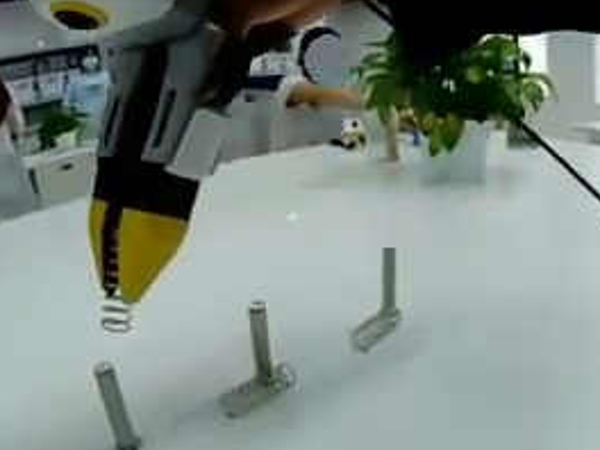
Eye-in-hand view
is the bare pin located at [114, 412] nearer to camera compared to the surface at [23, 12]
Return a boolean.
True
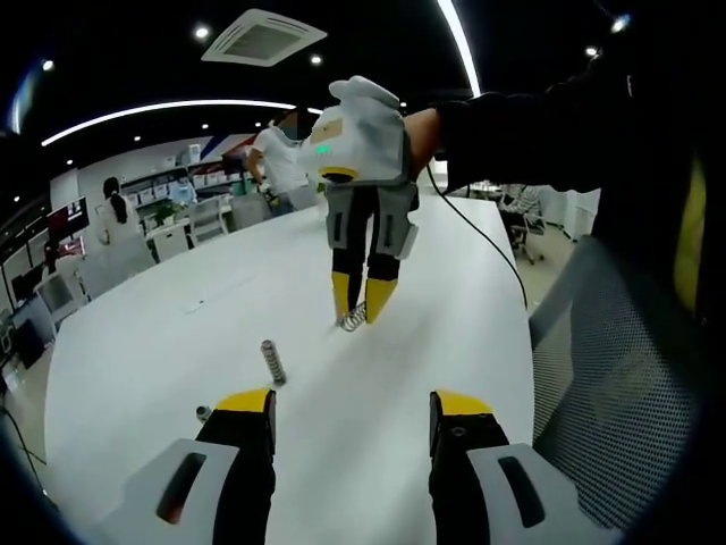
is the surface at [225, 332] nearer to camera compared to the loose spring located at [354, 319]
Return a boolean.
False
